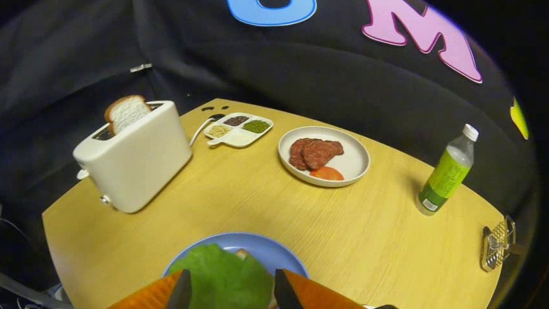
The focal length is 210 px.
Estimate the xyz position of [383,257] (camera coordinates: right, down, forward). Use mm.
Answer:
(180, 166, 258)

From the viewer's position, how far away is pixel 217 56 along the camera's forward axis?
0.70 m

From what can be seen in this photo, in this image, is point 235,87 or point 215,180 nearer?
point 215,180

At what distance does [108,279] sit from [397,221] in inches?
20.06

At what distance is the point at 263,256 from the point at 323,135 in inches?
14.43

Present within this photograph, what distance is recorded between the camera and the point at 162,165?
0.36 metres

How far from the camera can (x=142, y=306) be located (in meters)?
0.06

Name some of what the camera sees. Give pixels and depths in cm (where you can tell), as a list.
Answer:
- small divided dish [239, 129]: 53.0 cm
- green lettuce leaf [225, 297]
- green-labelled bottle [447, 171]
- white round tray [353, 158]: 45.3 cm
- blue plate [279, 256]: 24.7 cm
- white toaster [135, 158]: 30.1 cm

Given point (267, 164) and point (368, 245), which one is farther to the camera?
point (267, 164)

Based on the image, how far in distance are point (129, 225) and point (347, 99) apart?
2.100 feet

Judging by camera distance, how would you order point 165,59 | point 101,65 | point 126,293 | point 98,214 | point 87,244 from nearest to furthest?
point 126,293, point 87,244, point 98,214, point 101,65, point 165,59

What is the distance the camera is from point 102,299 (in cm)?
16.0

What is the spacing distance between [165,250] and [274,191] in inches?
8.72

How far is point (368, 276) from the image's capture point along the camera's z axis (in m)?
0.23

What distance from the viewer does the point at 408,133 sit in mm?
514

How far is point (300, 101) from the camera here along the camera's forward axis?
0.66 m

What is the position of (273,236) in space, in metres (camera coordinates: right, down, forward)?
(0.002, 0.139, 0.292)

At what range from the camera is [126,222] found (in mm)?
298
